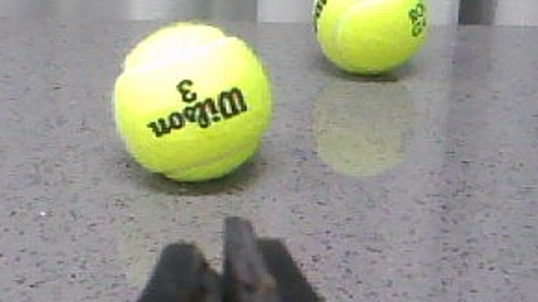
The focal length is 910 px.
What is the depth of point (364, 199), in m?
0.383
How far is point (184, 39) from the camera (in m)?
0.381
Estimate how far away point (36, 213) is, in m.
0.366
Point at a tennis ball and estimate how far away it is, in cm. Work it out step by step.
Location: (190, 88)
Edge pixels: (163, 173), (222, 31)
Apparent size = sqrt((222 - 163)**2 + (173 - 31)**2) = 154 px
True size ~ 6.5 cm
Depth = focal length * true size / apparent size = 910 * 6.5 / 154 = 38.4 cm
